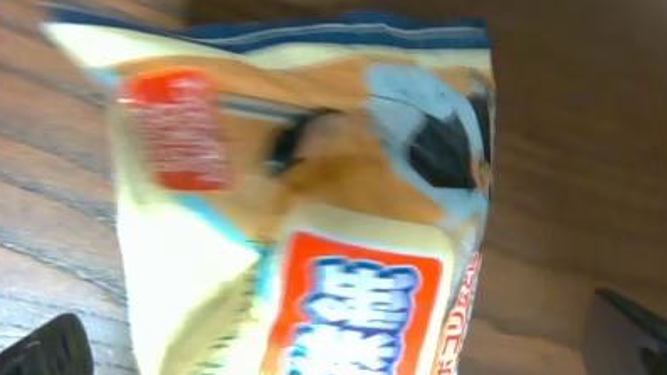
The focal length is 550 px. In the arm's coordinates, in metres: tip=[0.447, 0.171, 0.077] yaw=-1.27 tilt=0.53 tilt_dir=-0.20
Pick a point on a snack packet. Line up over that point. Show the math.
Snack packet: at (313, 340)
Where the gripper would land: (292, 317)
Offset right in the image ≈ 0.004 m
Offset up in the image ≈ -0.004 m
Image right, in the arm's axes = (cos(yaw), sin(yaw)) = (cos(-1.27), sin(-1.27)) = (0.296, -0.955)
Image up, in the arm's axes = (-sin(yaw), cos(yaw)) = (0.955, 0.296)
Move = offset right * image right + offset up * image up = 0.004 * (0.296, -0.955) + (-0.004) * (0.955, 0.296) = (-0.003, -0.005) m
Goal = tip + move = (0.447, 0.171) + (-0.003, -0.005) = (0.444, 0.166) m
Length of the move = sqrt((-0.003)^2 + (-0.005)^2) = 0.006 m
Already lined up (within 0.02 m)? 0.006 < 0.02, so yes
